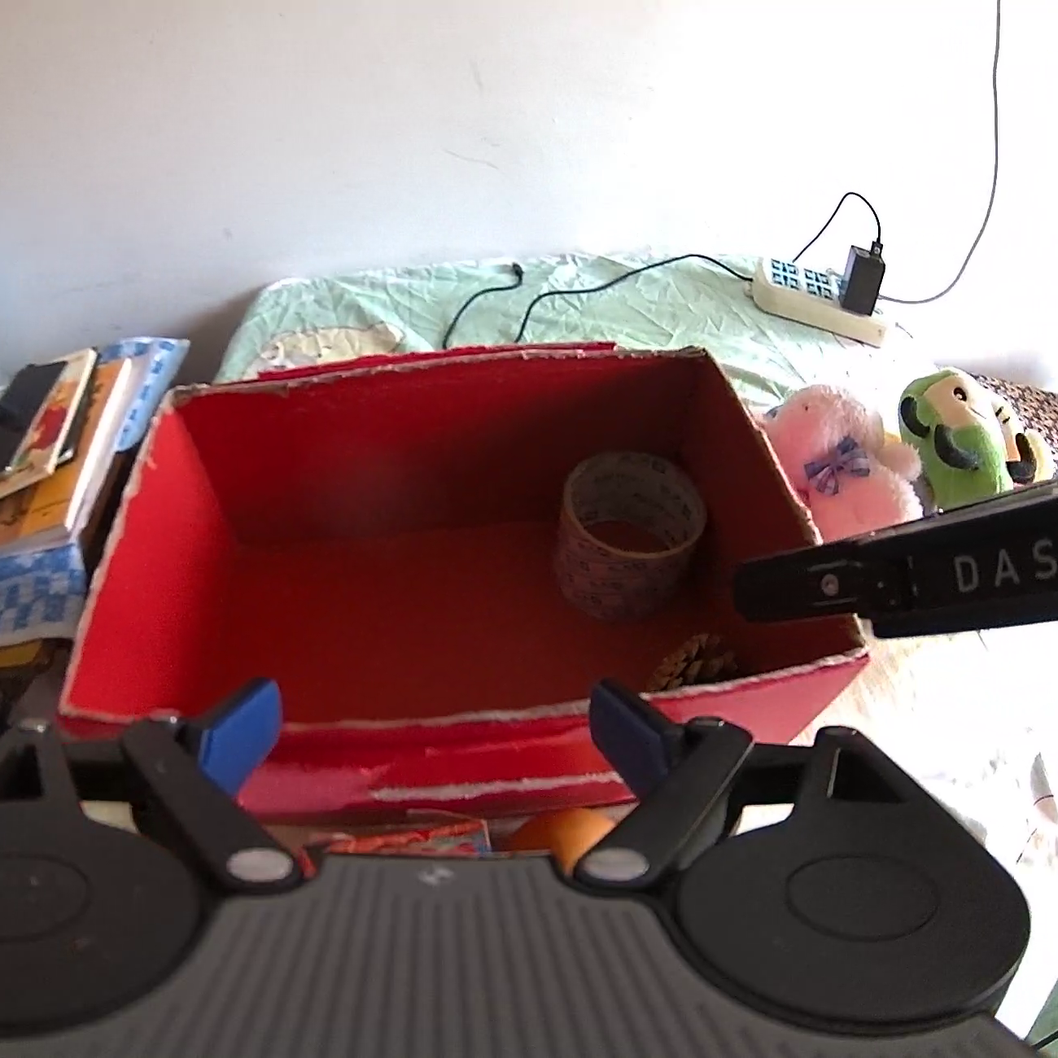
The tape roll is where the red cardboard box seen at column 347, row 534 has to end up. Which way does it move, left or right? Right
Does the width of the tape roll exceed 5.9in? No
